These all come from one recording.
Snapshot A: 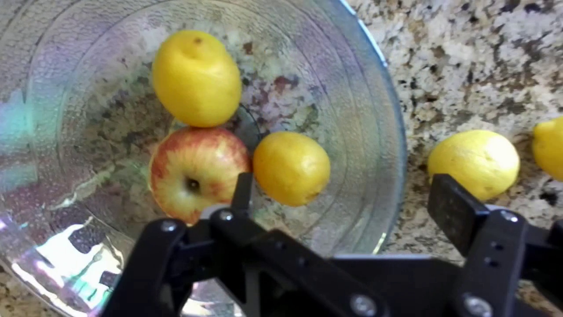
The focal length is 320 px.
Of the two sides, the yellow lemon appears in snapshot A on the left.
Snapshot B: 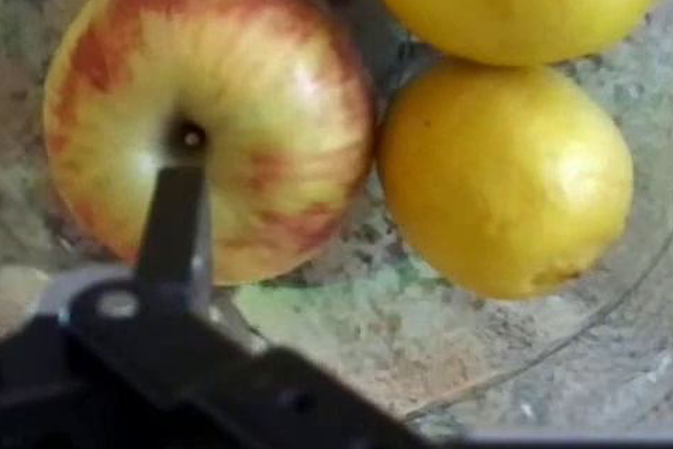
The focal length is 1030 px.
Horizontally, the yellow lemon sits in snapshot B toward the right.
